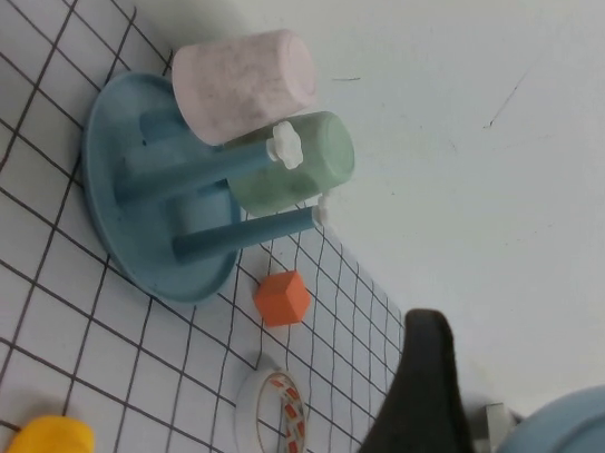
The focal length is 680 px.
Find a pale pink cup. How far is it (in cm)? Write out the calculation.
Location: (240, 85)
Opposite edges: (177, 102), (313, 65)
Size in pixels = sqrt((313 - 177)^2 + (102 - 65)^2) = 141 px
Actual size ≈ 10.3 cm
Distance from the camera = focal length * actual size / size in pixels = 680 * 10.3 / 141 = 49.7 cm
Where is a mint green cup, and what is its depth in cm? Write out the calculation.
Location: (323, 155)
Opposite edges: (229, 188), (349, 137)
Size in pixels = sqrt((349 - 229)^2 + (188 - 137)^2) = 130 px
Actual size ≈ 10.4 cm
Distance from the camera = focal length * actual size / size in pixels = 680 * 10.4 / 130 = 54.4 cm
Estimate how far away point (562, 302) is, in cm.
97.6
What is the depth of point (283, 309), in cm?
63.5
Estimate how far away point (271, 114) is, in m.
0.494
